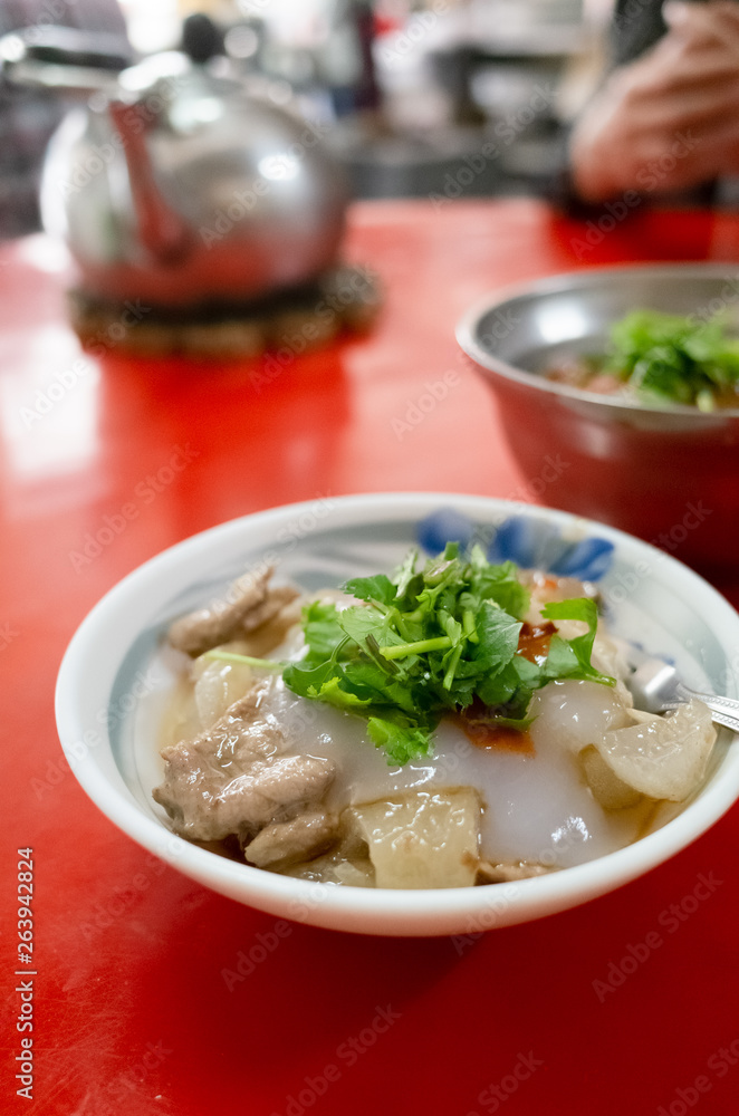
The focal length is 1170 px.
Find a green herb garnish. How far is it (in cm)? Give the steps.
Pixel: (434, 648)
Endpoints: (285, 669), (595, 628)
Size in pixels = √((595 - 285)² + (669 - 628)²) = 313 px
Real size ≈ 7.2 cm
Depth = focal length × real size / size in pixels = 1170 × 7.2 / 313 = 26.9 cm
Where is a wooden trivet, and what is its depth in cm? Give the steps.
Pixel: (231, 320)
Endpoints: (77, 334), (378, 307)
Size in pixels = √((378 - 77)² + (334 - 307)²) = 302 px
Real size ≈ 15.4 cm
Depth = focal length × real size / size in pixels = 1170 × 15.4 / 302 = 59.7 cm
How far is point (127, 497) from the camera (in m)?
0.442
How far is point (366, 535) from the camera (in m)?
0.339
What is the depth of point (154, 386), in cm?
54.8
